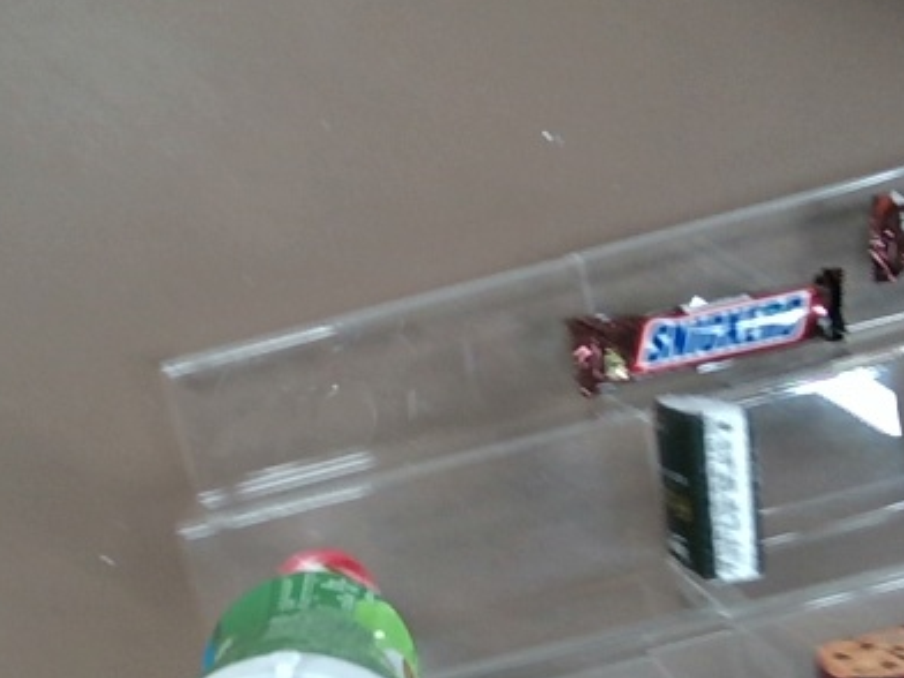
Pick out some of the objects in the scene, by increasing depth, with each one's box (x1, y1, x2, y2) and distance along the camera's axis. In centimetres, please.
1. small black box: [655, 394, 761, 581], 36.7 cm
2. Snickers candy bar: [567, 268, 844, 394], 46.1 cm

